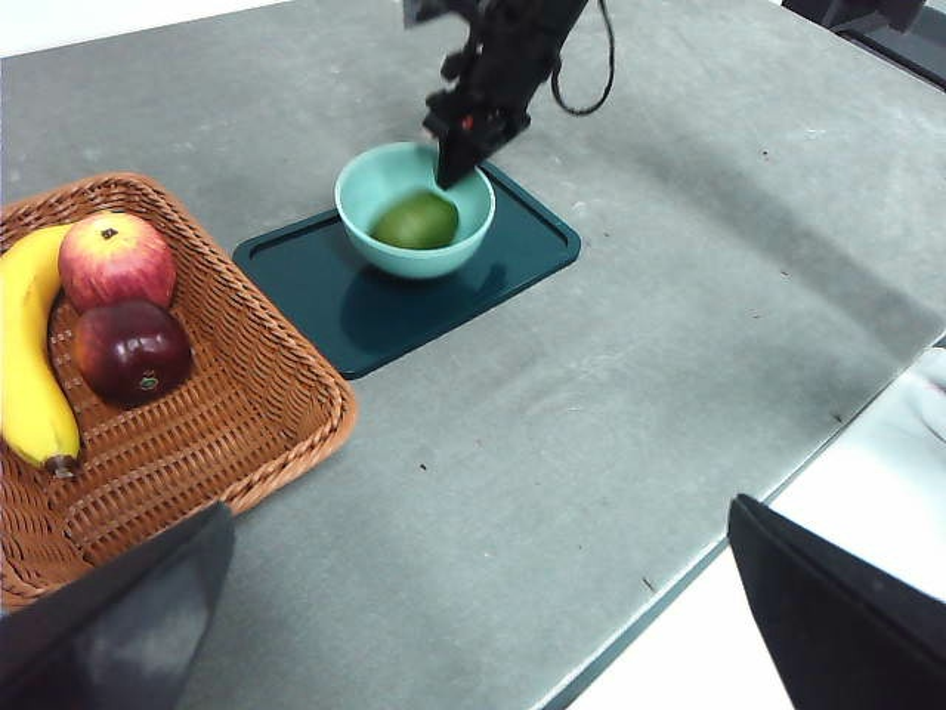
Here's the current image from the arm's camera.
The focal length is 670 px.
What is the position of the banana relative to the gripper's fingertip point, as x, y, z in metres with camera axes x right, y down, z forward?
(-0.268, -0.020, 0.273)
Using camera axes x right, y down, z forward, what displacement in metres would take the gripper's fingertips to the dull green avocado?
(-0.054, -0.134, 0.403)
